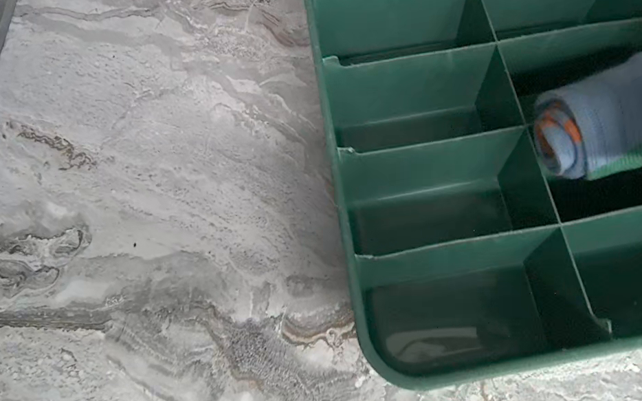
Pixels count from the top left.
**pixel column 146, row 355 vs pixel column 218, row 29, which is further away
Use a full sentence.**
Of the pair pixel column 146, row 355 and pixel column 218, row 29, the one farther out is pixel column 218, row 29.

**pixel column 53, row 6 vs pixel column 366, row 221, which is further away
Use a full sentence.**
Of the pair pixel column 53, row 6 and pixel column 366, row 221, the one farther out is pixel column 53, row 6.

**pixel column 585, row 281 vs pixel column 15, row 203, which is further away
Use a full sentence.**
Of the pair pixel column 585, row 281 and pixel column 15, row 203, the one farther out is pixel column 15, row 203.

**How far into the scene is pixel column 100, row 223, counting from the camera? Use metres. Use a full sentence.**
Looking through the camera, pixel column 100, row 223 is about 0.343 metres away.

